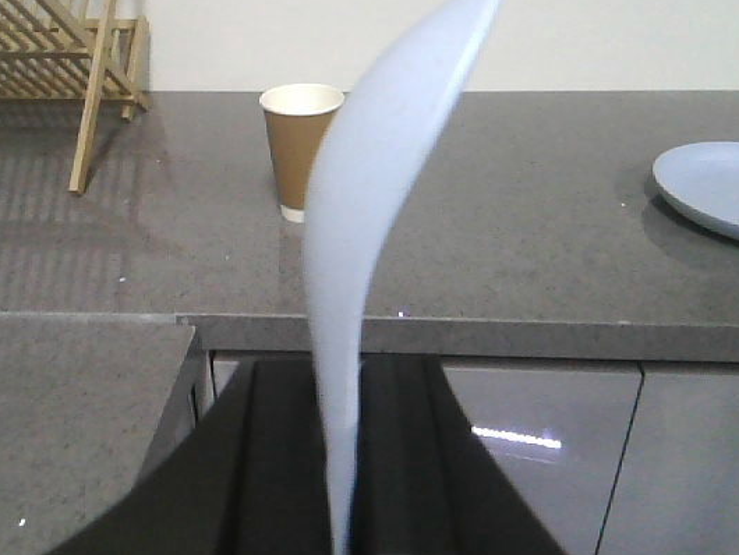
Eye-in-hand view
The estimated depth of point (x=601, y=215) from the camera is 76.1cm.
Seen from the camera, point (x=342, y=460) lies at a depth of 9.3cm.
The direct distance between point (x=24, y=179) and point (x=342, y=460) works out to 84.8cm.
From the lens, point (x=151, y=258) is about 67.6cm away.
